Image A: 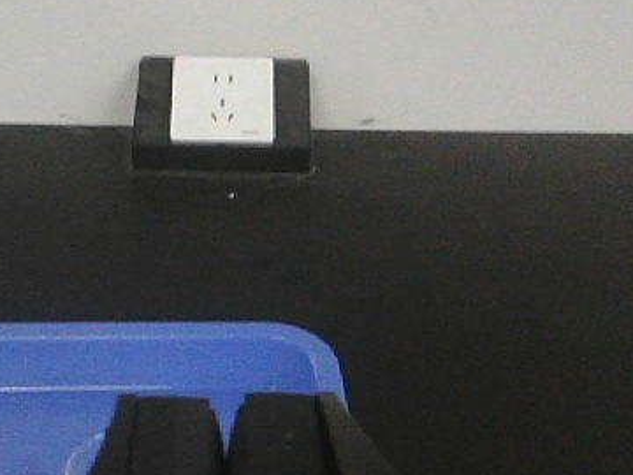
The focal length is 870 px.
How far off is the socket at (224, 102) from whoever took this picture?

0.688 m

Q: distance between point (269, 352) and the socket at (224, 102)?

0.280 m

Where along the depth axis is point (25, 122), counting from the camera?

0.751 m

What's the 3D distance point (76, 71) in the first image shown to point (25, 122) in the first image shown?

0.066 m

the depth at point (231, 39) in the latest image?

0.726 m

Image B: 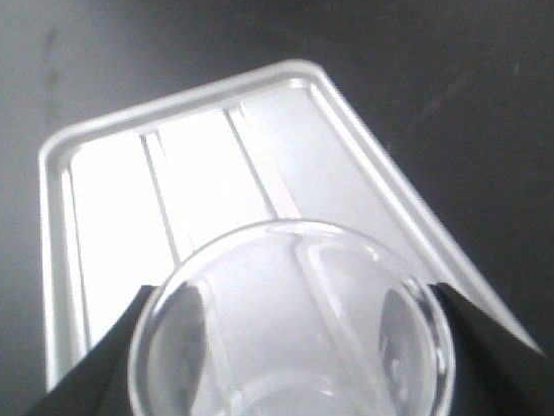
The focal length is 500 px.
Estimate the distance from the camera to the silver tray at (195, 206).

0.215 m

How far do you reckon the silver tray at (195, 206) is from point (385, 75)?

0.124 m

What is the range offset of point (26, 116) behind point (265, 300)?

0.146 m

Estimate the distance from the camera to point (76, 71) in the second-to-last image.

0.738 m

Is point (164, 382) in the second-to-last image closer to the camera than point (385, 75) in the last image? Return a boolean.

false

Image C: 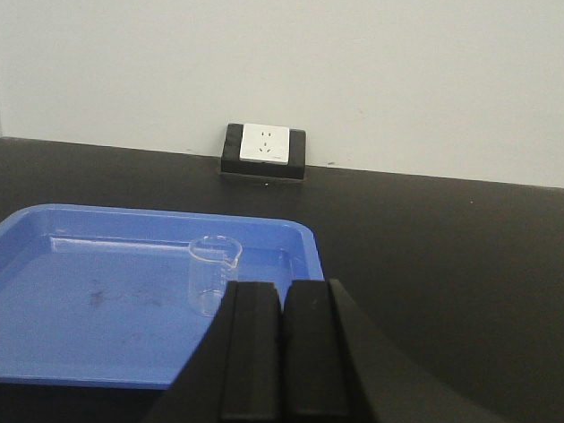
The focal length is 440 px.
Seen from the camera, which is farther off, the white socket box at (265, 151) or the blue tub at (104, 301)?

the white socket box

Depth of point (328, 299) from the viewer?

0.109 m

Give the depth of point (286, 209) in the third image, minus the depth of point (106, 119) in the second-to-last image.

0.366 m

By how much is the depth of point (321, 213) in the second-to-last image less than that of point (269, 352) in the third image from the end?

0.266 m

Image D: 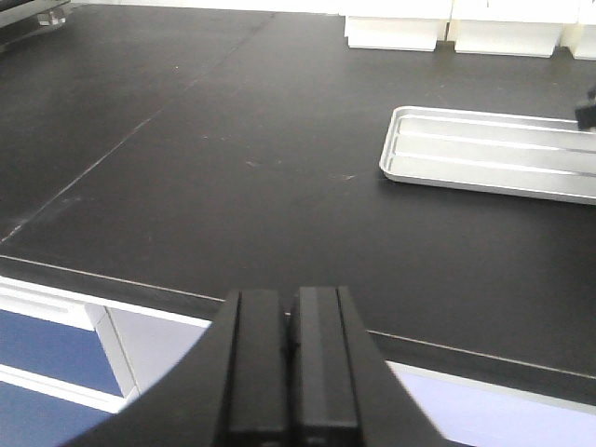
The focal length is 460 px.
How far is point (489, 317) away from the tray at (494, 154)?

0.201 m

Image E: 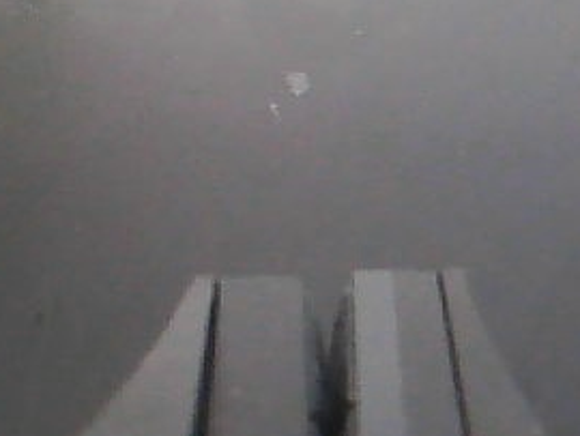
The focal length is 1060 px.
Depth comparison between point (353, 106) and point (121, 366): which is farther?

point (353, 106)

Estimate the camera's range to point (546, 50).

0.382 m

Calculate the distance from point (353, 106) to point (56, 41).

0.123 m

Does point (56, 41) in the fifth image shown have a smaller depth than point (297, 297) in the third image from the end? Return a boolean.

false

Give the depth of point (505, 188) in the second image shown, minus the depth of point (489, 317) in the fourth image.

-0.074 m

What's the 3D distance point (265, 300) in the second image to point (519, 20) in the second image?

0.246 m

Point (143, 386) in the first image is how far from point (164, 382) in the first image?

0.012 m

